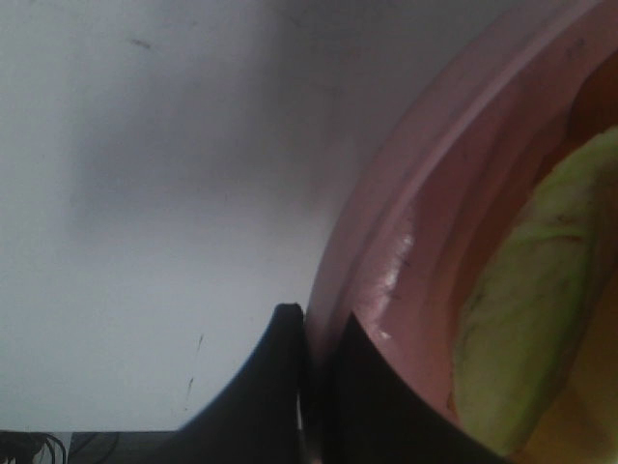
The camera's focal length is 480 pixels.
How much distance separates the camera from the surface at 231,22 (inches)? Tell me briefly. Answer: Roughly 5.5 in from the viewpoint.
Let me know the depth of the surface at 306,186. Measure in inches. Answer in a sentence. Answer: The depth is 6.9 in.
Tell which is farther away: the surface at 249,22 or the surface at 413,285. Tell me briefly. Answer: Farther: the surface at 249,22
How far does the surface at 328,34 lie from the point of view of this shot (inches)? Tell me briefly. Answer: Somewhere near 5.9 in.
